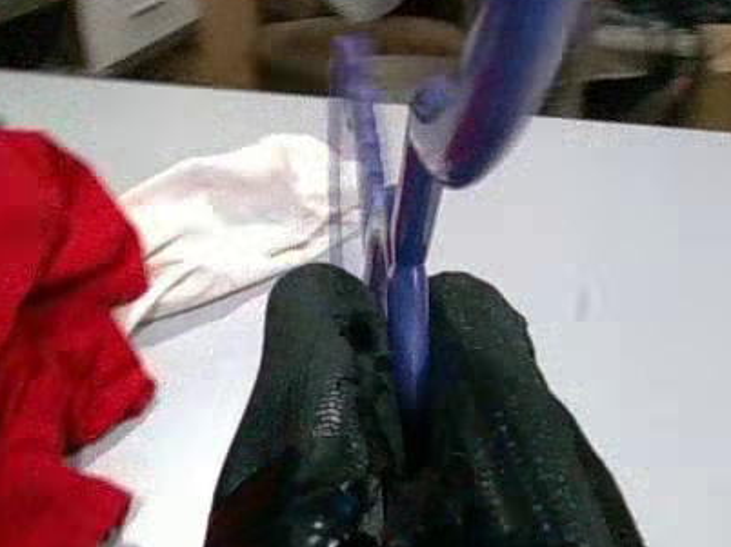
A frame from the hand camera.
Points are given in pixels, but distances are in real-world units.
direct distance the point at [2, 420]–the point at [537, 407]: 272 mm
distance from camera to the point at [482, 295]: 86 mm
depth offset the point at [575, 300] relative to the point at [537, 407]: 345 mm
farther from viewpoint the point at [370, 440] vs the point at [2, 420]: The point at [2, 420]
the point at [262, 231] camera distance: 452 mm
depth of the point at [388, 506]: 65 mm
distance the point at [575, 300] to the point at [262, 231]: 187 mm
